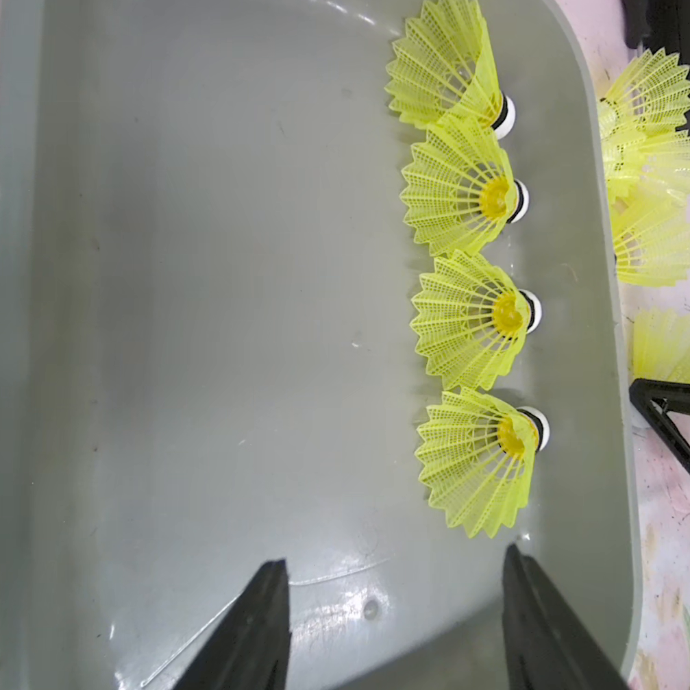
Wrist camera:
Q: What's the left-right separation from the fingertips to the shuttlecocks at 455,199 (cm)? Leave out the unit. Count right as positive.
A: 3.3
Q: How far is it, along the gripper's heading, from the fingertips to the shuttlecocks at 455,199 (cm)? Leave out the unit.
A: 20.3
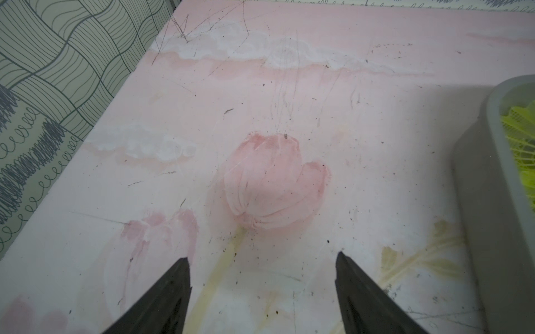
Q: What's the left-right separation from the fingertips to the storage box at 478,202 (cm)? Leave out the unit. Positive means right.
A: 16.8
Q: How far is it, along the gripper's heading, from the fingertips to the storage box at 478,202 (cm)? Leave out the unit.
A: 5.5
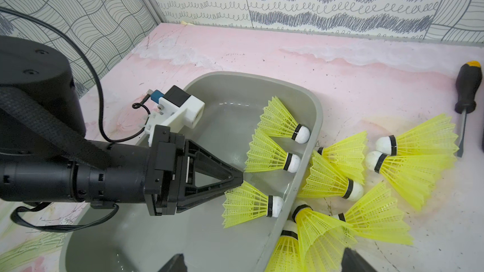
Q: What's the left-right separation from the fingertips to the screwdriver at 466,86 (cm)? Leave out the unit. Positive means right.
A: 29.5
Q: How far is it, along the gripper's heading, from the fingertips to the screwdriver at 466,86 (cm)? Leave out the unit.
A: 22.7
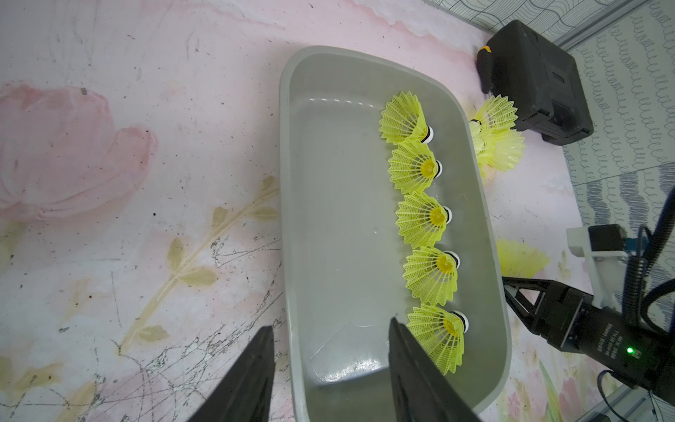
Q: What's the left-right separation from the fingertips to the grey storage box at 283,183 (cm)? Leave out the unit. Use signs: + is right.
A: -4.0
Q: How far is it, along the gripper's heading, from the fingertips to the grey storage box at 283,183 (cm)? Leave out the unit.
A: 11.6
